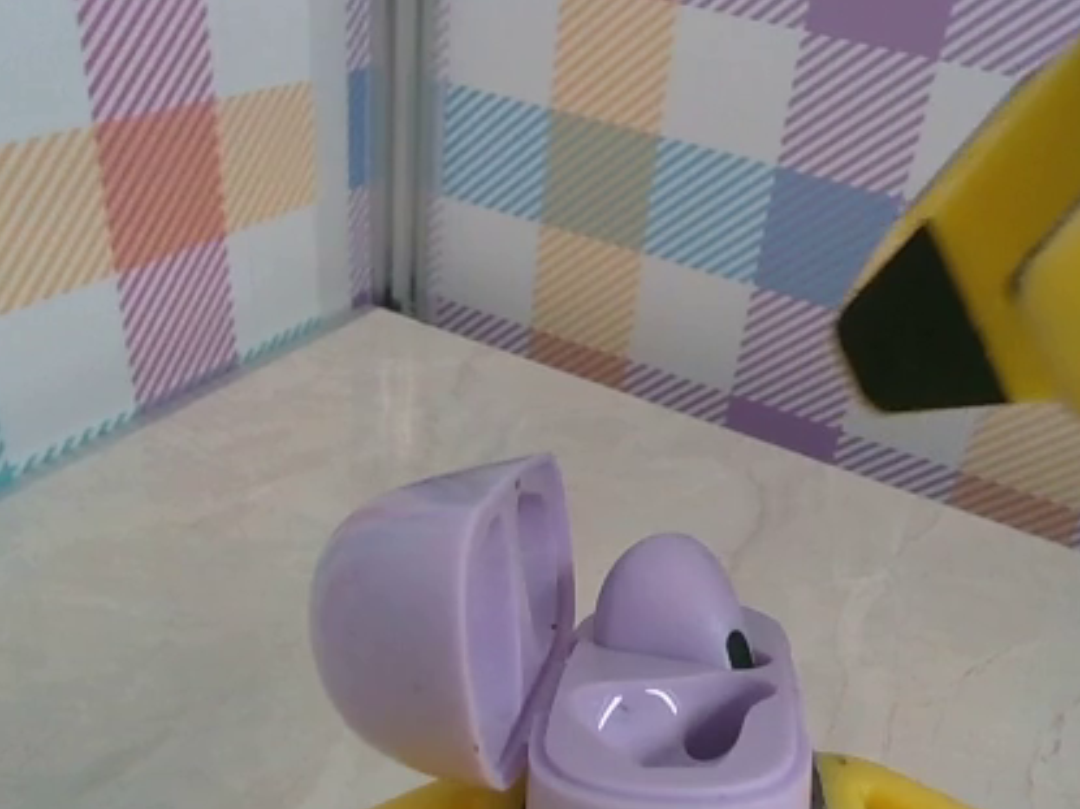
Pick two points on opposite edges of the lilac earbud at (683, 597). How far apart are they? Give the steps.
True size ~ 1.2 cm
Edges: (603, 584), (739, 607)
Apparent size = sqrt((739 - 603)**2 + (607 - 584)**2) = 138 px
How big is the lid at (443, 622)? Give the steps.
True size ~ 2.1 cm
Edges: (443, 477), (443, 776)
Apparent size = 776 - 477 = 299 px
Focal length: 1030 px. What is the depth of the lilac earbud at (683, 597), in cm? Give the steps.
Depth = focal length * true size / apparent size = 1030 * 1.2 / 138 = 9.0 cm
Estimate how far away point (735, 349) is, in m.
0.765
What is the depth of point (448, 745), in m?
0.068
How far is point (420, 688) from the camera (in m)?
0.067
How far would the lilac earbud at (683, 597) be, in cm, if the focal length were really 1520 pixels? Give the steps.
Depth = focal length * true size / apparent size = 1520 * 1.2 / 138 = 13.2 cm
